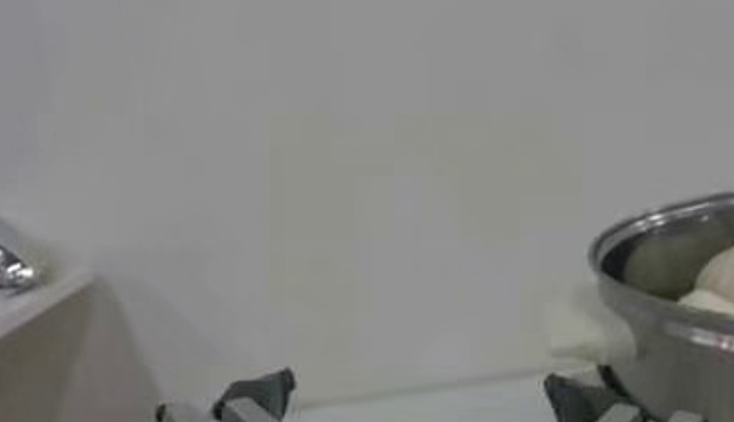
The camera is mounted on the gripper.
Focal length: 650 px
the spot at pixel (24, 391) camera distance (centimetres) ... 75.2
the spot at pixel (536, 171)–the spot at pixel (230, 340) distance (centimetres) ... 38.3
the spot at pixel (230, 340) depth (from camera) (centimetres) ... 72.7
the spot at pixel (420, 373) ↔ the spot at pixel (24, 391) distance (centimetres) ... 45.6
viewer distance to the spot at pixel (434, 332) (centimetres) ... 70.9
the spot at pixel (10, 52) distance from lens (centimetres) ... 68.9
